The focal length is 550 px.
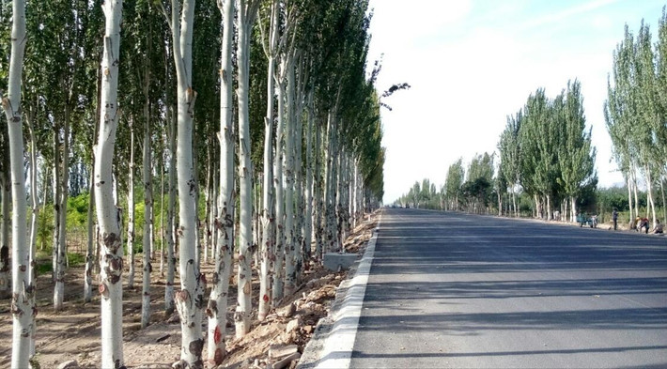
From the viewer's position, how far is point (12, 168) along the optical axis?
19.9 feet

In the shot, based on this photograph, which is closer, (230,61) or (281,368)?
(281,368)

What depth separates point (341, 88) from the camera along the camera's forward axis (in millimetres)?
18750

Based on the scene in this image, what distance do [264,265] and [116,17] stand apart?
19.9ft

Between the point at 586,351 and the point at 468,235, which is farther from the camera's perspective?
the point at 468,235

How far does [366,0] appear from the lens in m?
17.6

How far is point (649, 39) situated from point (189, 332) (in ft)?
121

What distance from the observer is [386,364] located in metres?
4.81

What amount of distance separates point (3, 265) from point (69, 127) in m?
4.61

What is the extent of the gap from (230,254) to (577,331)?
4.40m

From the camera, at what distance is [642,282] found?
9.41 metres

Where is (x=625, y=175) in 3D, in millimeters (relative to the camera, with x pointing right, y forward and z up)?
(20545, 38500, 662)

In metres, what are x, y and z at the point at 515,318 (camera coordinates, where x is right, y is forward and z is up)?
(2.20, 6.60, -1.62)

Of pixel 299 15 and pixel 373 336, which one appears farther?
pixel 299 15

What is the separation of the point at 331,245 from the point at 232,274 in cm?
359

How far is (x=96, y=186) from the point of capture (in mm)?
4746

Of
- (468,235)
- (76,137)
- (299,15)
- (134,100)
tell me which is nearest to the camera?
(299,15)

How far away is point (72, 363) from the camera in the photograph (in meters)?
9.09

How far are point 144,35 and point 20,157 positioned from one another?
791cm

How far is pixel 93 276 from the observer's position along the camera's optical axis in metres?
20.4

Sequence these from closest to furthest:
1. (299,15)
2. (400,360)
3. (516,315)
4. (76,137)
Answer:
(400,360) → (516,315) → (299,15) → (76,137)

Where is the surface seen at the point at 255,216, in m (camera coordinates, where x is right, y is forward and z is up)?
(-3.36, 23.69, -1.38)

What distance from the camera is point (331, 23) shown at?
1413 centimetres
